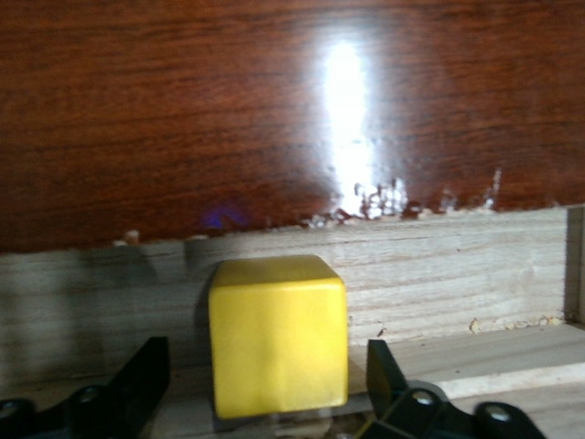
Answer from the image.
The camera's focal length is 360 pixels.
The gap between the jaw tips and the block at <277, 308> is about 0.046 m.
